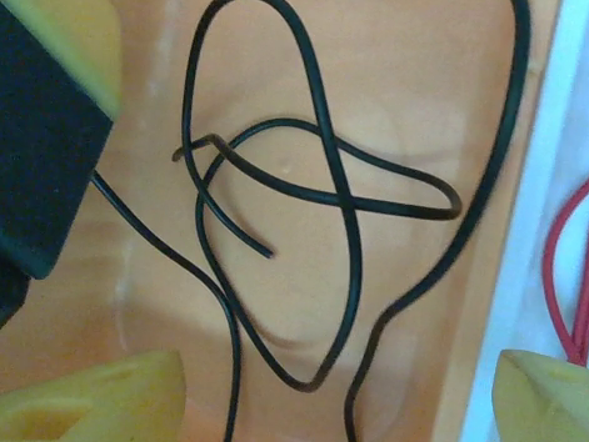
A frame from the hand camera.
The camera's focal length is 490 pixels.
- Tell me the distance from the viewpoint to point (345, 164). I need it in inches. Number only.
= 7.0
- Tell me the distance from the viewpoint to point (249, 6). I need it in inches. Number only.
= 7.5
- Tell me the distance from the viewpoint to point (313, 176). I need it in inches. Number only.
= 7.2
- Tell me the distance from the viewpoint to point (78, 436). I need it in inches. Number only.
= 2.6
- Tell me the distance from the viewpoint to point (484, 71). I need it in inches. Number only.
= 6.1
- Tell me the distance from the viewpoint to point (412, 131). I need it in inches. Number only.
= 6.6
